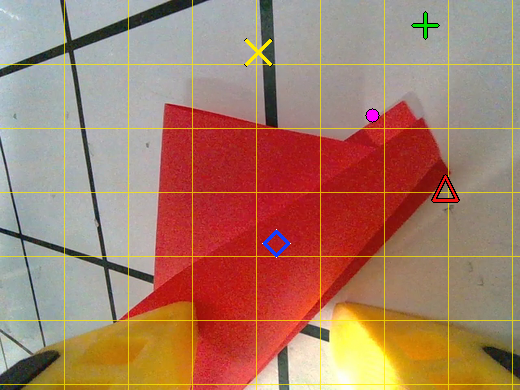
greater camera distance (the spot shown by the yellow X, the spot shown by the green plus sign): spot shown by the yellow X
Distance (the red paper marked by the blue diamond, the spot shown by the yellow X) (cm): 5.2
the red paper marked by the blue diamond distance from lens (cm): 8.2
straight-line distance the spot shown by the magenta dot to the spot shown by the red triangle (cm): 2.3
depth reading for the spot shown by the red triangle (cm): 6.9
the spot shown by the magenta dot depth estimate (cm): 7.5
